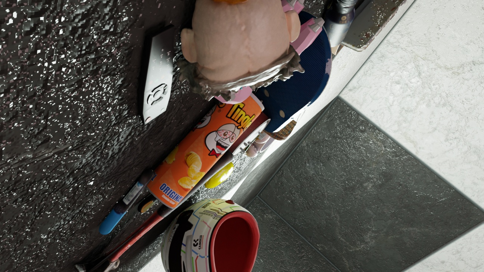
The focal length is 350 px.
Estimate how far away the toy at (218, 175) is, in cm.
88.4
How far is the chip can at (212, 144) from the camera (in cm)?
54.3
